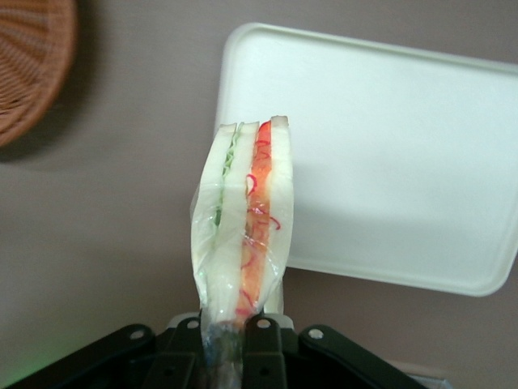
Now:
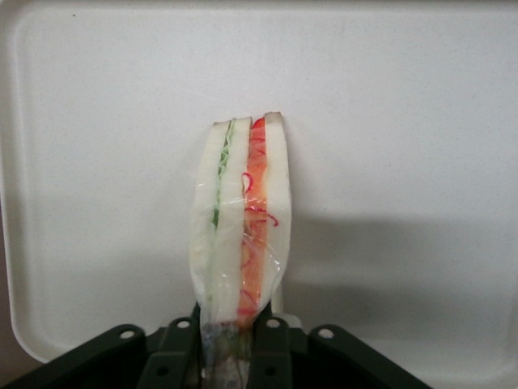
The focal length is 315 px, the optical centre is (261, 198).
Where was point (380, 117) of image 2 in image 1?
[447, 129]
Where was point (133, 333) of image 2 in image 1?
on the gripper
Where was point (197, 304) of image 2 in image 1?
on the gripper
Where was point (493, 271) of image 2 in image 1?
[491, 224]
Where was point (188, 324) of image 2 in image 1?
on the gripper
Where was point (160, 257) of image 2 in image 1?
[301, 197]
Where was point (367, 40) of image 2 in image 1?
[449, 83]
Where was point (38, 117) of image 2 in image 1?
[239, 101]
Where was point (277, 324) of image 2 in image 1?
on the gripper
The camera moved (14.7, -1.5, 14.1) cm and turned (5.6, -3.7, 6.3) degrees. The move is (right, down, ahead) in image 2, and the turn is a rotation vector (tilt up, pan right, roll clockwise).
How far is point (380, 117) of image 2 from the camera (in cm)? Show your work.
Same point in image 1: (447, 129)
Lens distortion: small
Without the rotation = (447, 129) rotated by (-5.6, 3.7, -6.3) degrees = (464, 137)
Shift in x = 464 − 380 = 84 px
Pixels from centre = 464 − 261 = 203 px
Depth = (focal length × move right − pixels from centre × move ahead) ÷ shift = (315 × 14.7 − 203 × 14.1) ÷ 84 = (4630.5 − 2862.3) ÷ 84 = 1768.2 ÷ 84 = 21.1 cm
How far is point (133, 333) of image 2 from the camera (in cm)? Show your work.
Same point in image 1: it moves with the camera, so can't triangulate
Depth by eye ≈ 11.0 cm
